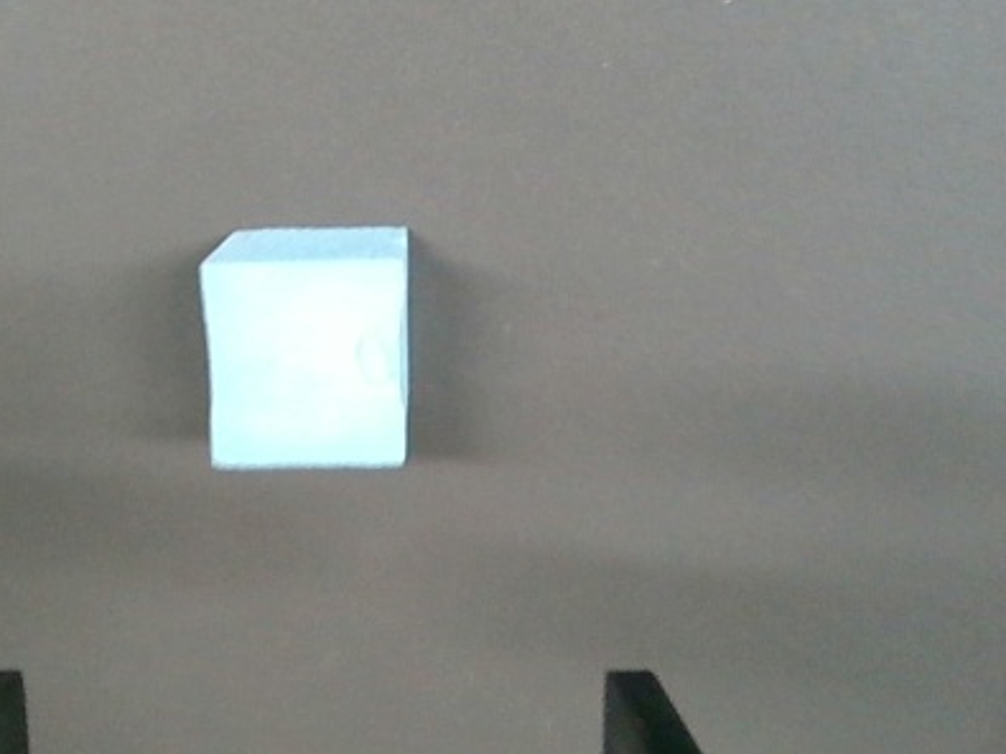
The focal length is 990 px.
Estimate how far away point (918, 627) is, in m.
0.37
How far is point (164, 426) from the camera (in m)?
0.36
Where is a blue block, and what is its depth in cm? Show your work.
Location: (306, 350)
Edges: (208, 351), (409, 346)
Size in pixels = sqrt((409 - 208)**2 + (351 - 346)**2) = 201 px
True size ~ 5.8 cm
Depth = focal length * true size / size in pixels = 990 * 5.8 / 201 = 28.6 cm
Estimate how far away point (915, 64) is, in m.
0.31
